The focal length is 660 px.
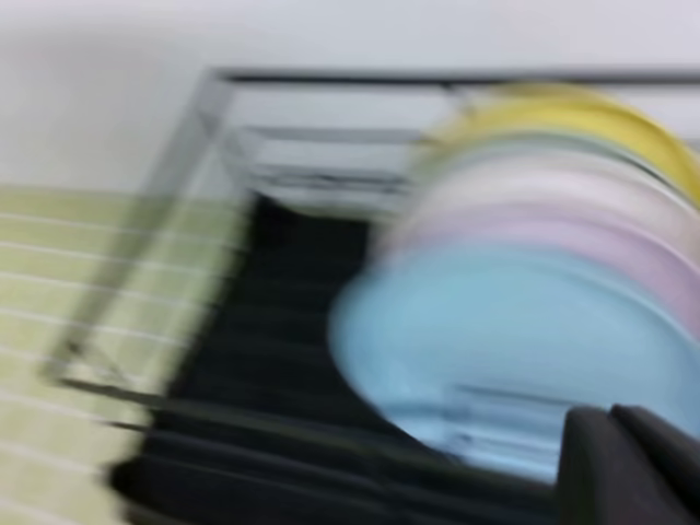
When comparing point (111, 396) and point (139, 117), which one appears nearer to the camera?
point (111, 396)

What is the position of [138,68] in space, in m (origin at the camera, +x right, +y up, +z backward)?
(-0.159, 0.170, -0.533)

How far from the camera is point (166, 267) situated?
55.5 cm

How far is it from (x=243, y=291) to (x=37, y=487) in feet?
0.648

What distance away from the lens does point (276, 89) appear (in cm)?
51.7

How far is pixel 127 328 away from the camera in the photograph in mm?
518

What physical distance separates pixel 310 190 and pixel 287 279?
0.314 feet

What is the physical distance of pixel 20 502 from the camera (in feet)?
1.436

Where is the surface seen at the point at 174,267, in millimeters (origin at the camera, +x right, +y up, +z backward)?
(-136, 12, -554)

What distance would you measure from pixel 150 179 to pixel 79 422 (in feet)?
0.826

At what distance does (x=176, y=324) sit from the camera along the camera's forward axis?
0.516 m

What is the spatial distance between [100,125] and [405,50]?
29.3cm

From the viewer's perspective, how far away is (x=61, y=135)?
0.616 metres

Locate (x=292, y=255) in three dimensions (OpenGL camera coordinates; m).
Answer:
(-0.037, 0.022, -0.544)

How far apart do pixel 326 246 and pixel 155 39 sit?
20.4 centimetres

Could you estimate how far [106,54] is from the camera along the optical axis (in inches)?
20.85

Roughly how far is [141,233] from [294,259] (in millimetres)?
140

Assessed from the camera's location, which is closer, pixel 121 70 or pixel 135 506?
pixel 135 506

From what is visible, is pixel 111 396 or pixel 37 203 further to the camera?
pixel 37 203

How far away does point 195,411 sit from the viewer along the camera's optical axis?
45.7cm

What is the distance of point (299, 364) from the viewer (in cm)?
48.1
